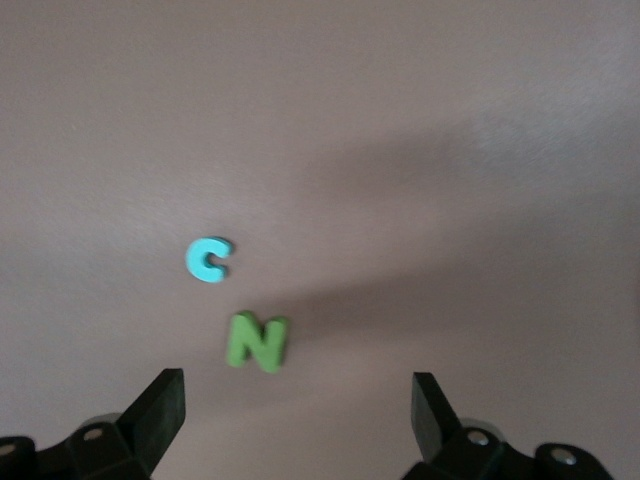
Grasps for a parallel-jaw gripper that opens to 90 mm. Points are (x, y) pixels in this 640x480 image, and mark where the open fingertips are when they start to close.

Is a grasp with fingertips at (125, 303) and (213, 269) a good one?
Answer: No

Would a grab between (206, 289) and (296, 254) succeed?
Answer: No

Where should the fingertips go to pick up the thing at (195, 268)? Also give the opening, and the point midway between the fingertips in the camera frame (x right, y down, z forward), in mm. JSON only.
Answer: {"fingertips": [[190, 223], [231, 294]], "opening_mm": 47, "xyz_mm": [-64, 9, 222]}

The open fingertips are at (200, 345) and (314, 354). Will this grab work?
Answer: Yes

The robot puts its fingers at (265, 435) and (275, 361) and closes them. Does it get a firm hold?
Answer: No

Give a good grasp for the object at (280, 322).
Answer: [[202, 338], [313, 342]]

